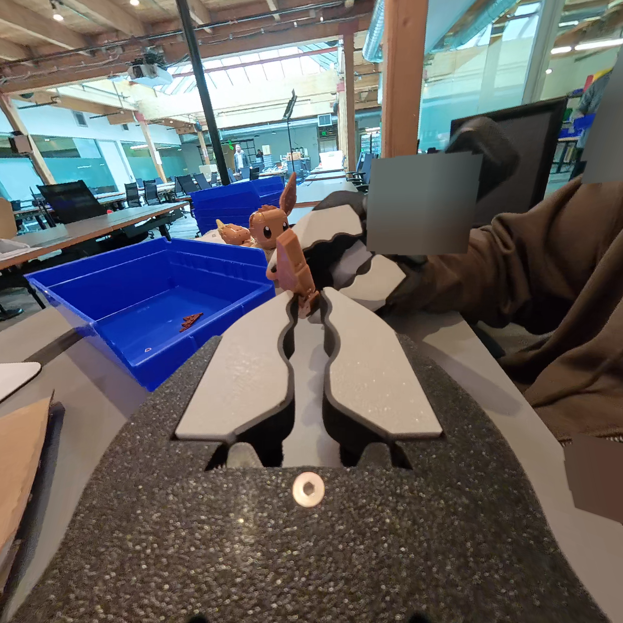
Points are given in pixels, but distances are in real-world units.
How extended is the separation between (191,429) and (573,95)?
5.213 meters

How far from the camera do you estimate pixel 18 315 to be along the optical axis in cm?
257.6

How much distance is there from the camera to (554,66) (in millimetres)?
3346

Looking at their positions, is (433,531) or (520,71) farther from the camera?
(520,71)

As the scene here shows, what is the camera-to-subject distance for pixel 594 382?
221mm

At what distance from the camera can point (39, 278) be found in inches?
15.15

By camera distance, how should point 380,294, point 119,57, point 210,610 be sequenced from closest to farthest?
point 210,610
point 380,294
point 119,57

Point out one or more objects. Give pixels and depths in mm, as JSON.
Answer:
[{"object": "blue bin", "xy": [152, 296], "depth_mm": 516}]

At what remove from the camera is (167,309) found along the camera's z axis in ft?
1.514

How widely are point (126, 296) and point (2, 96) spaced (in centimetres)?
808.7

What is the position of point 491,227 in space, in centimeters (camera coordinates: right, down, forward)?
(26.6, -12.4, 38.7)

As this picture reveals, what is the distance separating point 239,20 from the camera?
4062 mm

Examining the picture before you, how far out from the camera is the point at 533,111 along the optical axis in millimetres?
650

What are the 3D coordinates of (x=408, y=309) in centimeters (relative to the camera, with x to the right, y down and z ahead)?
(13.4, -0.3, 36.0)

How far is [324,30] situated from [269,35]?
3.154 ft

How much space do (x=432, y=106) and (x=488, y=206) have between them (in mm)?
4538

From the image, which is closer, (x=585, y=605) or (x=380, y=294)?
(x=585, y=605)

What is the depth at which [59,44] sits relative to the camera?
421.6 cm
